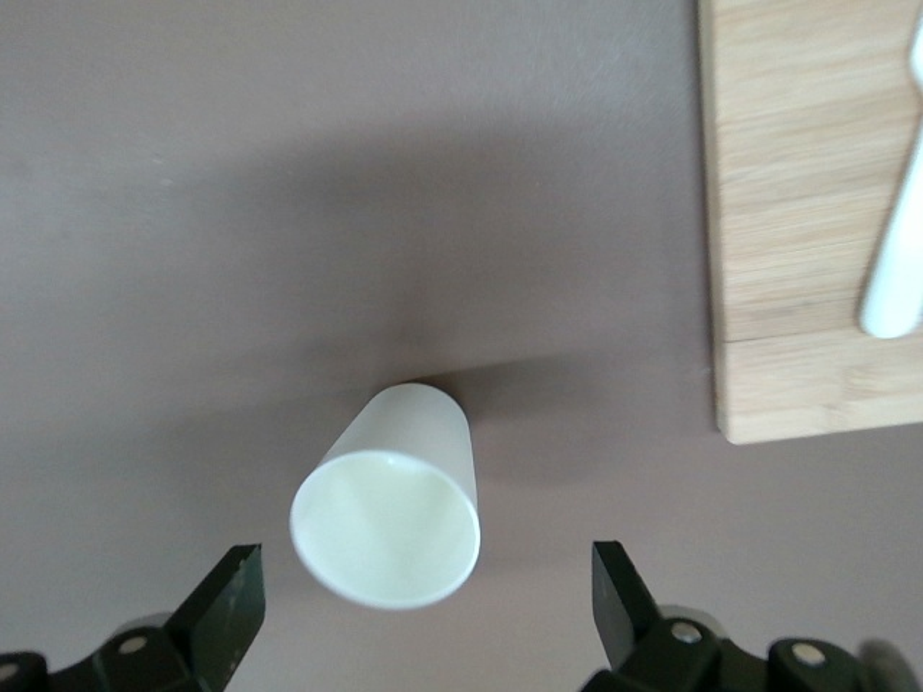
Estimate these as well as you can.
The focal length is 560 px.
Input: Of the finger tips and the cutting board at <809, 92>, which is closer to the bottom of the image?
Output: the finger tips
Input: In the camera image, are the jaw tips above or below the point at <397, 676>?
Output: above
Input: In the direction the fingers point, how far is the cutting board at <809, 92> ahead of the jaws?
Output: 64 mm
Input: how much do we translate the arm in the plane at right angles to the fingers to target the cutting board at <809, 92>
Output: right: 143 mm, up: 151 mm
